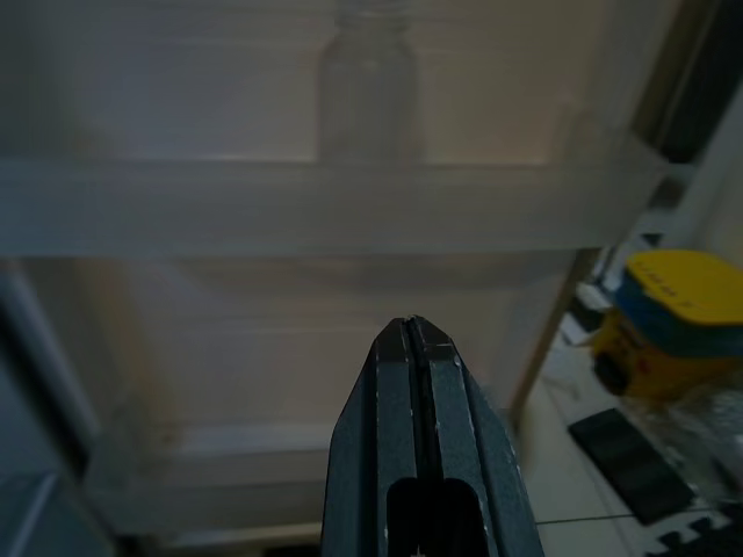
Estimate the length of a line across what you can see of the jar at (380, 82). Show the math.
Actual size ≈ 6.4 cm
Edge pixels: (318, 82), (417, 82)
Size in pixels = 417 − 318 = 99 px
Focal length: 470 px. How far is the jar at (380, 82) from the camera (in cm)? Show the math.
Distance from the camera = focal length × actual size / size in pixels = 470 × 6.4 / 99 = 30.4 cm
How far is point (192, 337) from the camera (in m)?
0.426
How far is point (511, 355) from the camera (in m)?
0.448
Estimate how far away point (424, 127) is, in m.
0.317
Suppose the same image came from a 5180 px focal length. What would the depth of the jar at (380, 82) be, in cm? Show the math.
Distance from the camera = focal length × actual size / size in pixels = 5180 × 6.4 / 99 = 334.9 cm
